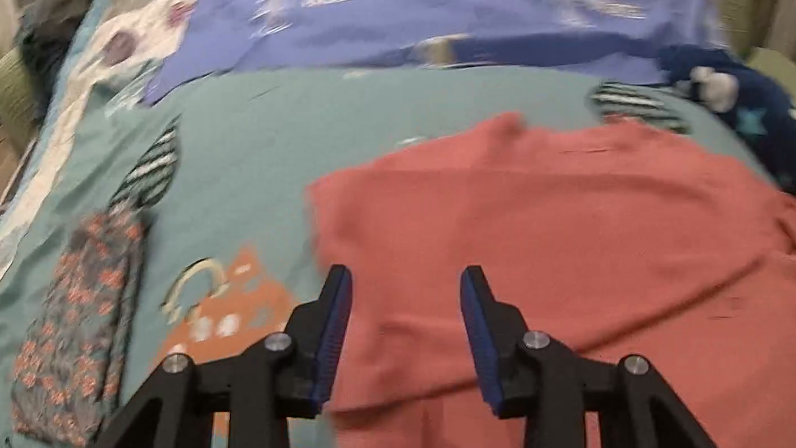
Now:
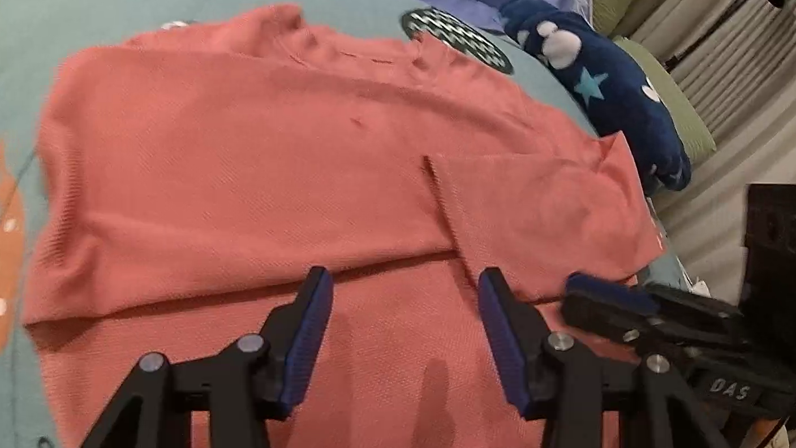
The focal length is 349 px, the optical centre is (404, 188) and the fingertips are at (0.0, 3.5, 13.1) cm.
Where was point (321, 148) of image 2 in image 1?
[577, 242]
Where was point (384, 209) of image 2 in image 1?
[628, 284]
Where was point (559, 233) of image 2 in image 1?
[763, 282]
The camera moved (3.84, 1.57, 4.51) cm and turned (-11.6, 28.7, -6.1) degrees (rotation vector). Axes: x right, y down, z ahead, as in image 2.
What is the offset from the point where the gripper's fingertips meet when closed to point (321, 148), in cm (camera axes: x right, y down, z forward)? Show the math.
Match in image 1: (577, 242)
Lens distortion: too large to triangulate
Depth ≈ 17.0 cm
Right of the camera = (x - centre x) * depth / focal length = (321 - 404) * 17.0 / 349 = -4.0 cm
Down from the camera = (y - centre y) * depth / focal length = (148 - 188) * 17.0 / 349 = -1.9 cm
From the fingertips = (right, down, depth) - fingertips = (-4.0, -1.9, 17.0) - (0.0, 3.5, 13.1) = (-4.0, -5.4, 3.9) cm
Between the fingers? no
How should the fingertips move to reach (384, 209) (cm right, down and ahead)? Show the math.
Match in image 1: (628, 284)
Lens distortion: too large to triangulate
Depth ≈ 17.0 cm
Right of the camera = (x - centre x) * depth / focal length = (384 - 404) * 17.0 / 349 = -1.0 cm
Down from the camera = (y - centre y) * depth / focal length = (209 - 188) * 17.0 / 349 = 1.0 cm
From the fingertips = (right, down, depth) - fingertips = (-1.0, 1.0, 17.0) - (0.0, 3.5, 13.1) = (-1.0, -2.5, 3.9) cm
Between the fingers? no
